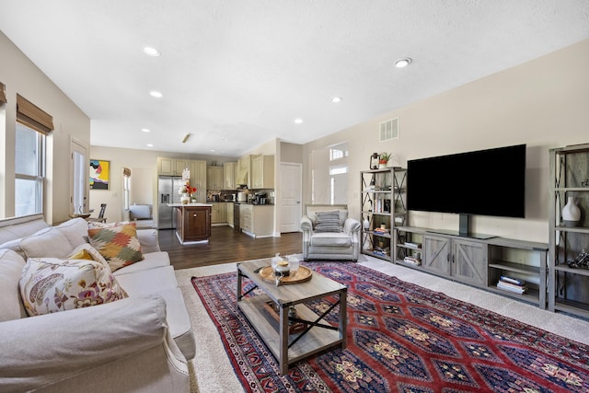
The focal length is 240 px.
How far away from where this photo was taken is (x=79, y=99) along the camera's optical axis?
12.4ft

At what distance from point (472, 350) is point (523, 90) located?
2.91 meters

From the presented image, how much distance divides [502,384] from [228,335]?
1.83m

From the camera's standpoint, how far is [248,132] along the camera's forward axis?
227 inches

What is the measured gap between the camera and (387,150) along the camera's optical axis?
442cm

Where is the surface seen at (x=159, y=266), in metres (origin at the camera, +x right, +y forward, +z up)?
(-1.26, 2.25, -0.65)

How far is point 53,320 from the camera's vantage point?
79 cm

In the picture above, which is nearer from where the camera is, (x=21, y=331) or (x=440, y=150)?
(x=21, y=331)

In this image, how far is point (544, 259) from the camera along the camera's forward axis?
2418 millimetres

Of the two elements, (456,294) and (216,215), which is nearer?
(456,294)

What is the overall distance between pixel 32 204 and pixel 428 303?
480cm

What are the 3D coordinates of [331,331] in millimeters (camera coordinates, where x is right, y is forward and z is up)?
(287, 1856, -1043)

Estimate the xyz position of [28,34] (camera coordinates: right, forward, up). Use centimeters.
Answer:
(-248, 225, 151)

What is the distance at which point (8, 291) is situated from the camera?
908 mm

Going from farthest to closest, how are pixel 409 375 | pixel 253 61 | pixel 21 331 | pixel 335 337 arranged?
pixel 253 61 → pixel 335 337 → pixel 409 375 → pixel 21 331

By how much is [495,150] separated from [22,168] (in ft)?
18.2

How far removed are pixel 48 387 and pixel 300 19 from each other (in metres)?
2.62

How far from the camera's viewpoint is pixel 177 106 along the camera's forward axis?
4031 millimetres

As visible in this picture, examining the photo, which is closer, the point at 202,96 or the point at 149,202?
the point at 202,96

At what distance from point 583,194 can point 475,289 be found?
1.42m

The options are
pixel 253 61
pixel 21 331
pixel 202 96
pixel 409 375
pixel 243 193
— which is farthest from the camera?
pixel 243 193

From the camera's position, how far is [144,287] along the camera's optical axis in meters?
1.77

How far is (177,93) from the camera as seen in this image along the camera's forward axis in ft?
11.6
